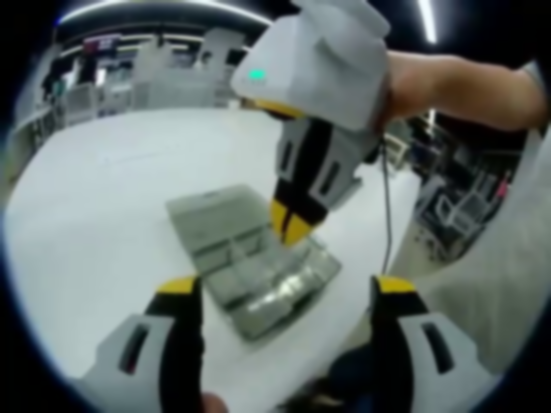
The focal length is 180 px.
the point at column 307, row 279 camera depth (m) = 0.257
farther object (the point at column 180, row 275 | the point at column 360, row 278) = point at column 360, row 278
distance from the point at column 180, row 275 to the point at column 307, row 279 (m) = 0.183
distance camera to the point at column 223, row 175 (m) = 0.416
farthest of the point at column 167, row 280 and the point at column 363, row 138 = point at column 167, row 280
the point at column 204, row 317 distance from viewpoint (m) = 0.168
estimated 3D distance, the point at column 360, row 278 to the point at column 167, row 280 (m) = 0.304
